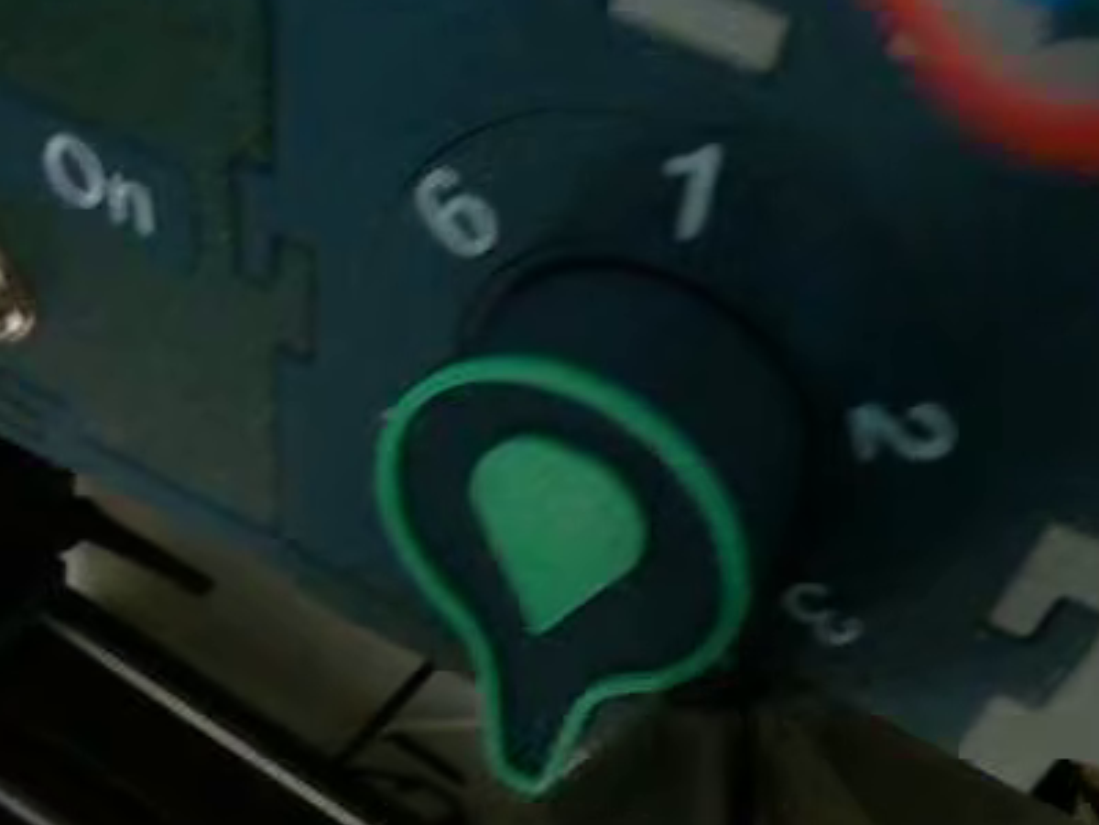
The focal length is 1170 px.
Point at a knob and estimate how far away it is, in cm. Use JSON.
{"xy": [589, 466], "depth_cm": 11.0}
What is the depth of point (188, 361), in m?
0.158
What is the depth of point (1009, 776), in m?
0.142
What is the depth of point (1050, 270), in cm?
10.3
